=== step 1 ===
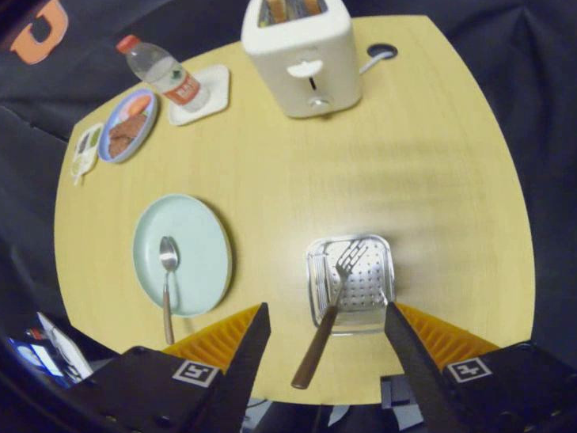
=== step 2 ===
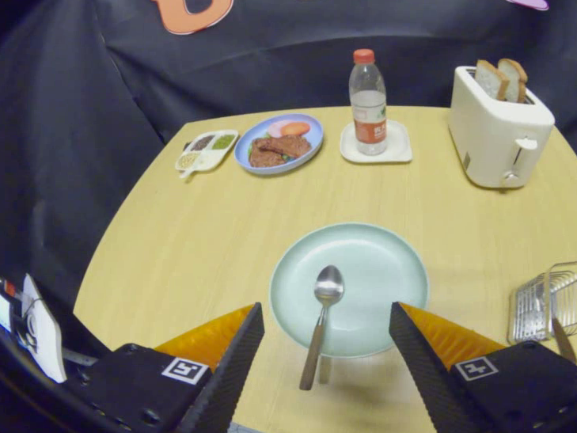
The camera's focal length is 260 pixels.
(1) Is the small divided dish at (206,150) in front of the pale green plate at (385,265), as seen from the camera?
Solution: no
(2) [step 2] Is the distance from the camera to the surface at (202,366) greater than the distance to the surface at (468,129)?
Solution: no
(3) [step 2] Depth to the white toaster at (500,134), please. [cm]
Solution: 24.1
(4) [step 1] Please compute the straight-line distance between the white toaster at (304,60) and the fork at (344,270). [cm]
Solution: 27.6
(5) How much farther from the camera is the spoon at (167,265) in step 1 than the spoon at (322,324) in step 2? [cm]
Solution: 8.7
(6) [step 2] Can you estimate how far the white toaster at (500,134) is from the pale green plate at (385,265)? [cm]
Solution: 26.8
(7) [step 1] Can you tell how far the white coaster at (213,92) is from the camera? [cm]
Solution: 42.8
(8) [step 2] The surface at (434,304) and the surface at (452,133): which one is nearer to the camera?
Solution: surface at (434,304)
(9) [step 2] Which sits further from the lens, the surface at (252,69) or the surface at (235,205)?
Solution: surface at (252,69)
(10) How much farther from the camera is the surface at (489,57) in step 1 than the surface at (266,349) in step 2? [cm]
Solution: 8.0
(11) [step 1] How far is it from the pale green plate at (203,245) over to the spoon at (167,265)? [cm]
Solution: 8.1
